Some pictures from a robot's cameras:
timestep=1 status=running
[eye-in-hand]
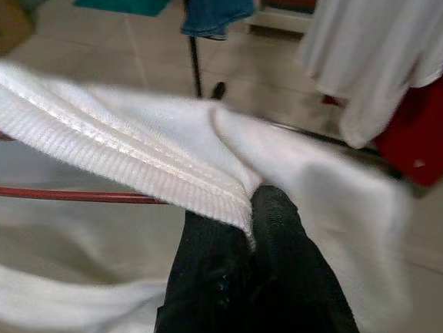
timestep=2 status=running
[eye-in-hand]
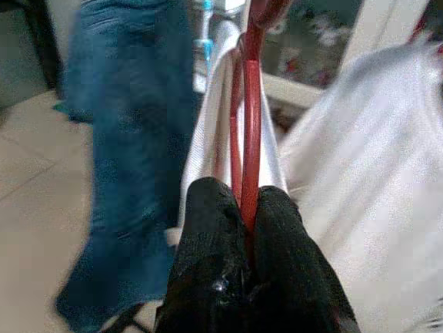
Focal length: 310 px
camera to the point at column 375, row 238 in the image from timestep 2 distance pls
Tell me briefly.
13.9 inches.
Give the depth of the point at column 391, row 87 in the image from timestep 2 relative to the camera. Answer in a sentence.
The depth is 13.6 inches.
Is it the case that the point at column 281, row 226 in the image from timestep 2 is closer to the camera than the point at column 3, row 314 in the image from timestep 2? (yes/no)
Yes
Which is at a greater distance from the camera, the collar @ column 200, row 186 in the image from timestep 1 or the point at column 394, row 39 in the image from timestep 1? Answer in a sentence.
It's the point at column 394, row 39 in the image from timestep 1.
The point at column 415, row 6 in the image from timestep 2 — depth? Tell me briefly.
Estimated at 26.7 inches.
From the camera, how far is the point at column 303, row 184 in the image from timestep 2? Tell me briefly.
Roughly 18.5 inches from the viewpoint.
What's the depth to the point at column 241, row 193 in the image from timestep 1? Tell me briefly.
Approximately 3.0 inches.
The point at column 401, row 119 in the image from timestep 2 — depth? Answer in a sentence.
The depth is 12.9 inches.
